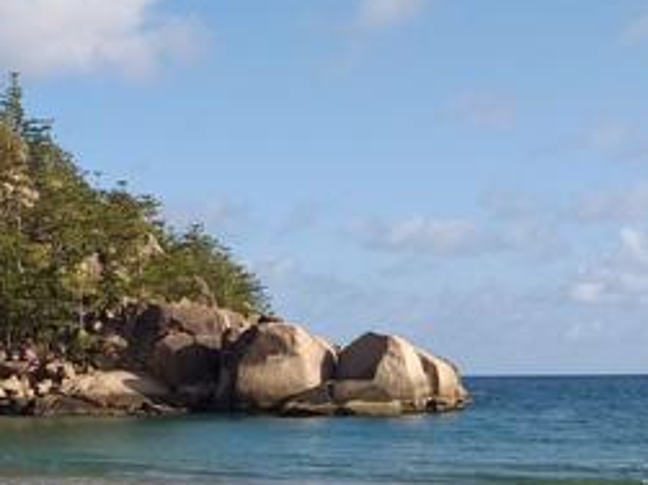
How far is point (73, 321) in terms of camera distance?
7471cm

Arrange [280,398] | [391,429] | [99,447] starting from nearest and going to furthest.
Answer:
[99,447], [391,429], [280,398]

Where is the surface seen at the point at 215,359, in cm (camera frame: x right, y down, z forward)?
(-651, 707, 7394)

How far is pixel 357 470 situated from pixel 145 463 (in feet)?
21.5

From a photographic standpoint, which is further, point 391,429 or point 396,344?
point 396,344

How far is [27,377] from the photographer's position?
237 feet

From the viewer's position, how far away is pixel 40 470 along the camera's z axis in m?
34.2

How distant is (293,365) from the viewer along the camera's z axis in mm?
70542

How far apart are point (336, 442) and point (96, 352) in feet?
97.2

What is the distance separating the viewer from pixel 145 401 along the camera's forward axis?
2813 inches

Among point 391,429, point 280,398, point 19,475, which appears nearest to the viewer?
point 19,475

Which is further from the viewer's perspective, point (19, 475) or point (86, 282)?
point (86, 282)

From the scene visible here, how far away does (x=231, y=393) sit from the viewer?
72.1 metres

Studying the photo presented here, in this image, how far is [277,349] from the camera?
7124cm

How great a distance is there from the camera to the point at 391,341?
7378 centimetres

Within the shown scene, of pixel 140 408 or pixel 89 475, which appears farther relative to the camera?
pixel 140 408

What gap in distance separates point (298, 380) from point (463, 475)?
119 ft

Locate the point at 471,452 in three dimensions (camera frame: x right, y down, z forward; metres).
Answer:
(5.10, 7.43, 44.61)

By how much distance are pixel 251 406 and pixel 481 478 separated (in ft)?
123

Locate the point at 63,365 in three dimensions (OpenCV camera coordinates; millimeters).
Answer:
(-15642, 7403, 73014)

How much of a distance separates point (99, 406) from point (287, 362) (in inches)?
434

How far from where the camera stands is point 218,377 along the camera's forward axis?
73392mm

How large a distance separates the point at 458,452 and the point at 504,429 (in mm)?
16552
